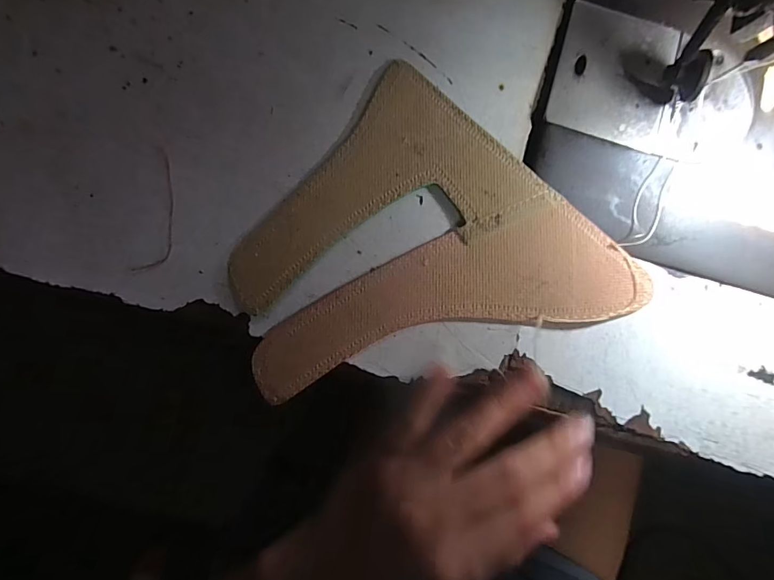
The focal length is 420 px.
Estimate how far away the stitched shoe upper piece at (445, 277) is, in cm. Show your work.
Opposite edges: (381, 73), (647, 304)
Actual span ≈ 16.2 cm
Span in pixels = √((647 - 381)² + (304 - 73)²) = 352 px
Depth = focal length · actual span / span in pixels = 420 · 16.2 / 352 = 19.3 cm
